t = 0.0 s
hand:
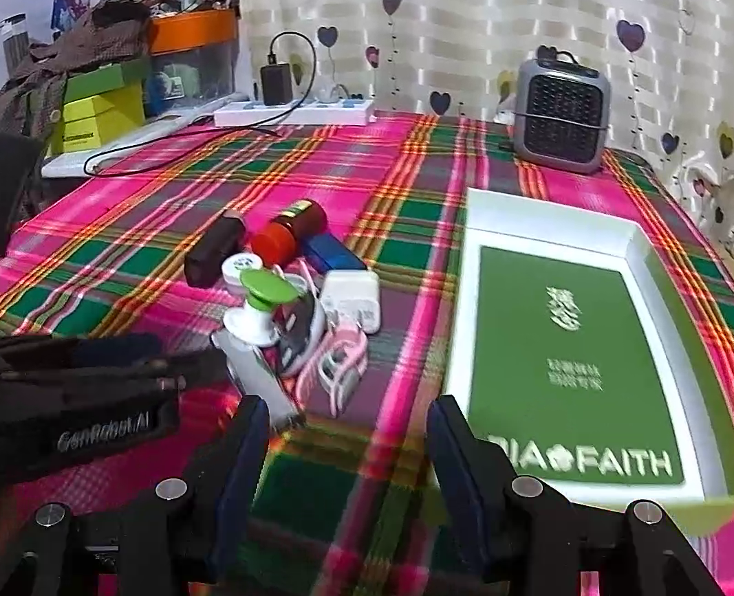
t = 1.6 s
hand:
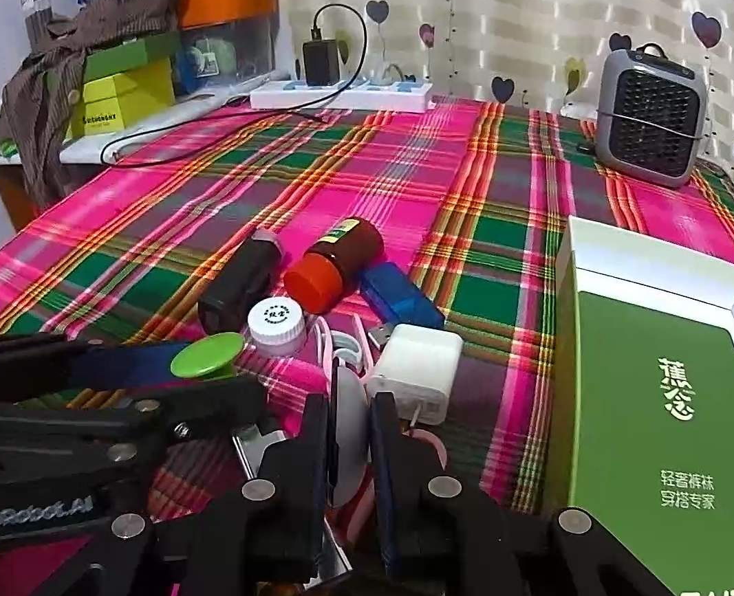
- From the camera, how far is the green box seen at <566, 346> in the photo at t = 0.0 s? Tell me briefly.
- 22.7 centimeters from the camera.
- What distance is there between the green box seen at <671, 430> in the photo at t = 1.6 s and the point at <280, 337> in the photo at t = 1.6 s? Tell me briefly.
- They're about 19.3 centimeters apart.
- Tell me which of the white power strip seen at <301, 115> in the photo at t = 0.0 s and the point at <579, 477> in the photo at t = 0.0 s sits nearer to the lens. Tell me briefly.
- The point at <579, 477> in the photo at t = 0.0 s is in front.
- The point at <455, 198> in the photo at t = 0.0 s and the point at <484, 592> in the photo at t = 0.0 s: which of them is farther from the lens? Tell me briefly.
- The point at <455, 198> in the photo at t = 0.0 s, I'd say.
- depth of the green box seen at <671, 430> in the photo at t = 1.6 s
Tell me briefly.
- It's roughly 15.5 centimeters from the lens.
